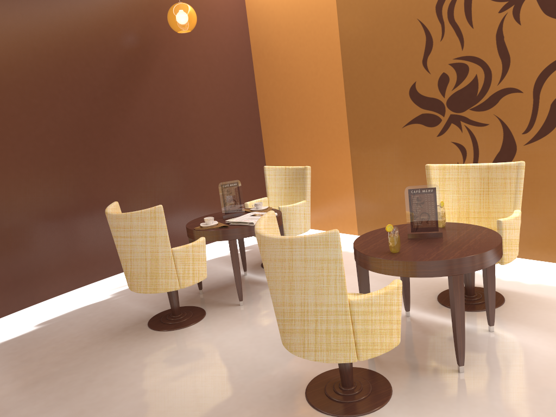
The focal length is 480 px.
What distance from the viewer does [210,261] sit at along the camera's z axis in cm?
553

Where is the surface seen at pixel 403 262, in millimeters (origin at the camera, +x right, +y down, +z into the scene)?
(686, 295, 2628)

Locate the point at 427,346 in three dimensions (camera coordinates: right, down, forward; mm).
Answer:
(941, 872, 3039)

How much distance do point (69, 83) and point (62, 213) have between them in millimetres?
1258

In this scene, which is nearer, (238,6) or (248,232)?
(248,232)

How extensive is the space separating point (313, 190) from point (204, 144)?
1436 mm

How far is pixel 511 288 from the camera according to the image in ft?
12.3

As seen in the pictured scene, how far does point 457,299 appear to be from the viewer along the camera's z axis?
103 inches

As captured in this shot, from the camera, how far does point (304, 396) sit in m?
2.67

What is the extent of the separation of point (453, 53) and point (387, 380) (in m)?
2.89

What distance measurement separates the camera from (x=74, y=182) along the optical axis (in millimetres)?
4750

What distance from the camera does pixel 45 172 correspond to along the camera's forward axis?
4.53 metres

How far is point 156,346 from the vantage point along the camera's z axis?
3517mm

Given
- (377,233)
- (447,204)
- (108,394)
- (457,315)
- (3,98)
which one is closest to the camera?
(457,315)

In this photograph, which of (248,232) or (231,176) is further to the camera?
(231,176)

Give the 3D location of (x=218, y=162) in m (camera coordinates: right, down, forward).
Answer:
(-0.74, -0.58, 5.99)

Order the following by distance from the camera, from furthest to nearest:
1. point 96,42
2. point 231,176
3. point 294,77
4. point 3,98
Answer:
1. point 231,176
2. point 294,77
3. point 96,42
4. point 3,98

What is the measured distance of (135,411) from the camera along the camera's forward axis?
8.95 feet

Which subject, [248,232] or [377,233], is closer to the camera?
[377,233]

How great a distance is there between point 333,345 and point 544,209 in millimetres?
2567

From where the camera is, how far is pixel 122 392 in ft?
9.67

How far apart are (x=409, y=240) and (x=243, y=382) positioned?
1.33 metres

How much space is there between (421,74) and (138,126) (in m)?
2.98
